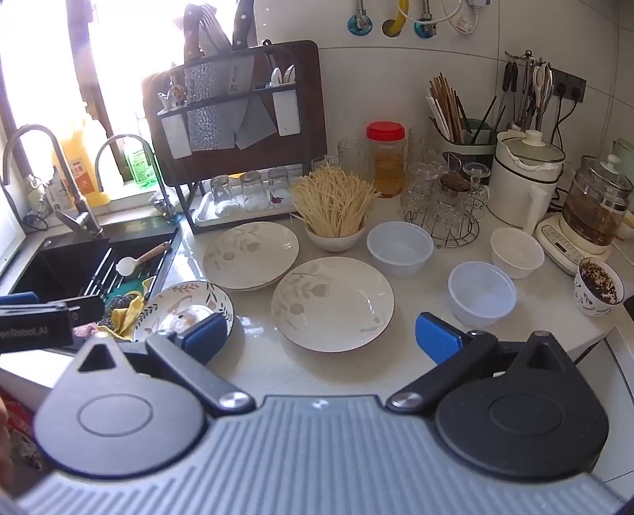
- What's the camera's distance to the point at (x=275, y=174)? Report lengths in cm.
- roughly 64.5 cm
- Next: depth of the point at (x=200, y=213) minus depth of the point at (x=446, y=98). Report lengths in cm.
- roughly 12.3 cm
- Check which of the point at (x=305, y=40) and the point at (x=194, y=184) is farther from the camera.
- the point at (x=194, y=184)
- Say which is more distant from the camera: the point at (x=379, y=386) or the point at (x=125, y=212).
- the point at (x=125, y=212)
- Give the 3D distance separating the point at (x=200, y=213) and the point at (x=275, y=174). Report lengths in cm.
- roughly 20.7 cm
